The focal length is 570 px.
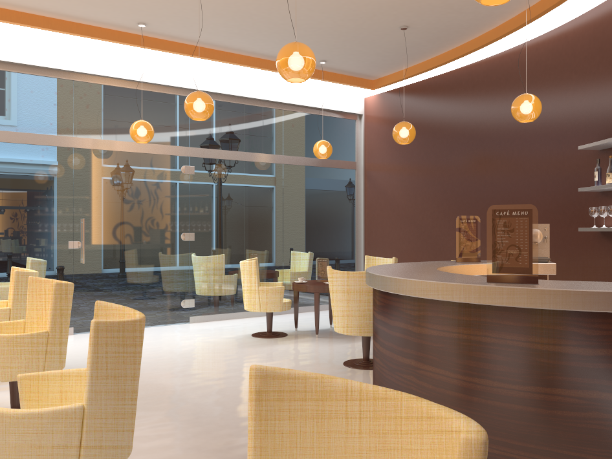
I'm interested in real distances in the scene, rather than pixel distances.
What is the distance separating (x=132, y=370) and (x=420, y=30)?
20.7 feet

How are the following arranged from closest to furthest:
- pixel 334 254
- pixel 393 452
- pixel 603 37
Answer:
pixel 393 452 → pixel 603 37 → pixel 334 254

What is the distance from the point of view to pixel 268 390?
150 centimetres

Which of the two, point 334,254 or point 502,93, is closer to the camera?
point 502,93

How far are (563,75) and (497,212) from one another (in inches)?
176

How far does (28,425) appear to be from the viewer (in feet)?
7.39

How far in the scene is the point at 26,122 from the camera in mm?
7403

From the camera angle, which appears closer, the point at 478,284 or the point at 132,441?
the point at 132,441

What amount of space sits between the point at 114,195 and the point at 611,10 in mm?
6453

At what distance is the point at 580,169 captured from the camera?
6384 millimetres

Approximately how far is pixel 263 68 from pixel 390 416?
7977 millimetres

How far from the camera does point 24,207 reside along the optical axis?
739 cm

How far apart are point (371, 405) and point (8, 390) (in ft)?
15.1

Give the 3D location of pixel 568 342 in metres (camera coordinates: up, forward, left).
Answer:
(-0.54, 2.72, -1.25)

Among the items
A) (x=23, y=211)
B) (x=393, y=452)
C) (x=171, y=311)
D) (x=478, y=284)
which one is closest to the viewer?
(x=393, y=452)

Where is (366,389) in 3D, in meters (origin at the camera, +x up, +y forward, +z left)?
(-0.40, 1.43, -0.15)

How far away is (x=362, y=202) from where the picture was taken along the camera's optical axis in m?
10.4

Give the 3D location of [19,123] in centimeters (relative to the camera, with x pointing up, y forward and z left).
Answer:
(135, 736, 365)

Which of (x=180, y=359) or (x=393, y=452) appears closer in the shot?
(x=393, y=452)

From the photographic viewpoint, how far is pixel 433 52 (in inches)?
329

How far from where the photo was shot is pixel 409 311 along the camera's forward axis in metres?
3.37

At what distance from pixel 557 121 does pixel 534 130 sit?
42 cm

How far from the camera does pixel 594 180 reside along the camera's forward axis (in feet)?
20.2
